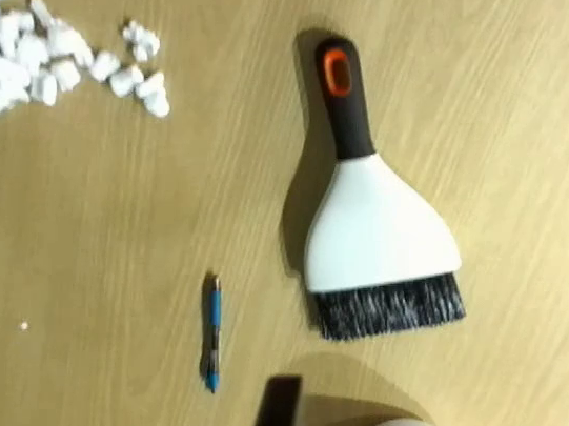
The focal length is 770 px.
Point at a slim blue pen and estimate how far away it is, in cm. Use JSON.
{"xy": [216, 293], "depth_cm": 77.4}
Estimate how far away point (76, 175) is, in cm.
71.9
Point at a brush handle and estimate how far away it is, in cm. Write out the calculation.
Pixel: (338, 55)
Opposite edges: (333, 37), (355, 158)
Span in pixels = sqrt((355 - 333)**2 + (158 - 37)**2) = 123 px
True span ~ 10.4 cm
Distance from the camera = focal length * true span / span in pixels = 770 * 10.4 / 123 = 65.1 cm
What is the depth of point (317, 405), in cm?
84.2
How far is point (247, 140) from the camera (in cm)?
69.8
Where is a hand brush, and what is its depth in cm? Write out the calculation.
Pixel: (384, 260)
Opposite edges: (344, 37), (393, 331)
Span in pixels = sqrt((393 - 344)**2 + (331 - 37)**2) = 298 px
True span ~ 28.8 cm
Distance from the camera = focal length * true span / span in pixels = 770 * 28.8 / 298 = 74.4 cm
